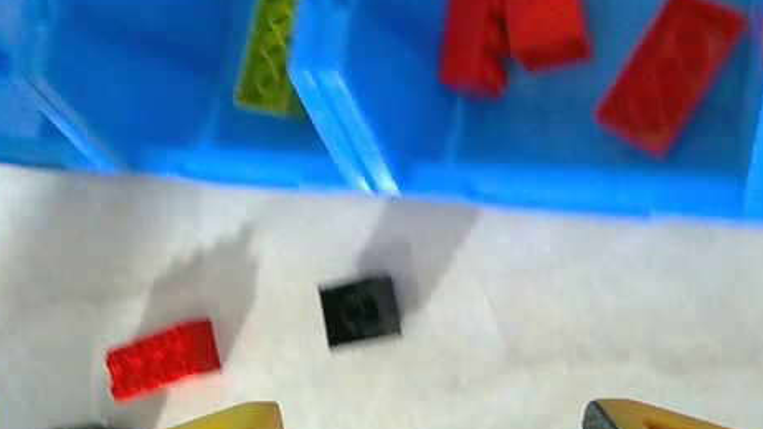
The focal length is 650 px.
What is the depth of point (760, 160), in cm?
19.8
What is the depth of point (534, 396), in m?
0.295
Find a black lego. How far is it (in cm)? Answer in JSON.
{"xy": [360, 309], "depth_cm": 31.0}
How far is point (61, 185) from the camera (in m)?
0.432
